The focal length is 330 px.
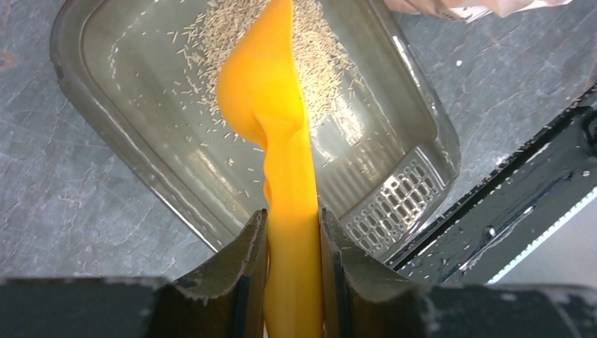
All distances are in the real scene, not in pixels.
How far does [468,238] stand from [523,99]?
0.652 feet

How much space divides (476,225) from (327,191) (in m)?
0.228

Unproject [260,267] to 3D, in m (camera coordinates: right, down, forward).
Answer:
(-0.011, 0.029, 0.097)

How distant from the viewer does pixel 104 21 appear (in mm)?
287

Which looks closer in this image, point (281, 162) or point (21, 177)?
point (281, 162)

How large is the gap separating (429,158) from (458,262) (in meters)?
0.212

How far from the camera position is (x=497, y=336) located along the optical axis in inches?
1.19

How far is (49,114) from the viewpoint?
32.0 centimetres

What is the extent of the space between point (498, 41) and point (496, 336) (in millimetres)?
472

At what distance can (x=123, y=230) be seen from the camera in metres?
0.356

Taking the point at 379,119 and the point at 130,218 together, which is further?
the point at 379,119

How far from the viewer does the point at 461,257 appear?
1.498 ft

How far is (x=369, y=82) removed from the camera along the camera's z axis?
374 millimetres

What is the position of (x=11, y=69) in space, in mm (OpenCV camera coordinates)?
(-267, -93, 307)

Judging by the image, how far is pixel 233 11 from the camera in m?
0.330

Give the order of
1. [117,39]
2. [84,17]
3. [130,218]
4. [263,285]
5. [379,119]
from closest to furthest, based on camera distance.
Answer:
1. [263,285]
2. [84,17]
3. [117,39]
4. [130,218]
5. [379,119]

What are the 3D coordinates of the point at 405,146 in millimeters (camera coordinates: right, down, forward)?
(129, -28, 397)

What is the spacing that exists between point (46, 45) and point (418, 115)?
0.370 m

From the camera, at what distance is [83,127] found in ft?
1.078

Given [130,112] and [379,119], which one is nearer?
[130,112]

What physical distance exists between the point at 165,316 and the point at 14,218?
40.3cm

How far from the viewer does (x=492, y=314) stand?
31 mm

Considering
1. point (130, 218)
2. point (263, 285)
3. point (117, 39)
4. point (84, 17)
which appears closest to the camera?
point (263, 285)
